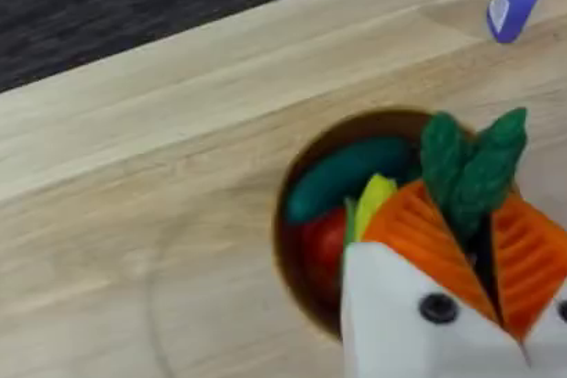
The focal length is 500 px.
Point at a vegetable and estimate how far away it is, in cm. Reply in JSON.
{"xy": [379, 155], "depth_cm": 31.7}
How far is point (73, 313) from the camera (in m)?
0.40
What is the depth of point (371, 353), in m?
0.10
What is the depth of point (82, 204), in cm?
42.0
